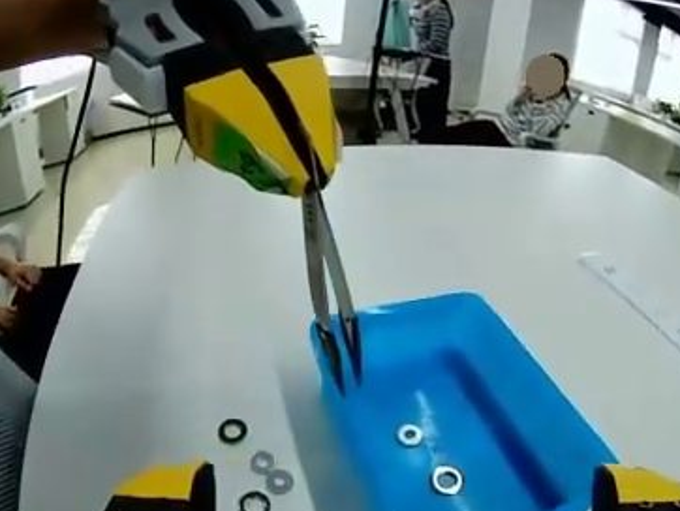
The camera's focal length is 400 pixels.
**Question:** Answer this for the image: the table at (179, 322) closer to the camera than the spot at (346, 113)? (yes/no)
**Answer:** yes

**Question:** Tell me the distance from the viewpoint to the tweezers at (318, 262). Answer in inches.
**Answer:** The camera is 5.3 in from the tweezers at (318, 262).

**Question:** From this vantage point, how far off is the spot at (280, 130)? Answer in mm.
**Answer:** It's roughly 114 mm from the lens.

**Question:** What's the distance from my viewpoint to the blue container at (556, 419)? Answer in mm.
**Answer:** Somewhere near 185 mm.

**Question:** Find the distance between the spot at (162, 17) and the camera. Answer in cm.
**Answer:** Its depth is about 12.4 cm.

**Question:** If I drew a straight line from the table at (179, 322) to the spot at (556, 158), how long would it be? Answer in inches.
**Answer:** About 34.3 in, straight-line.

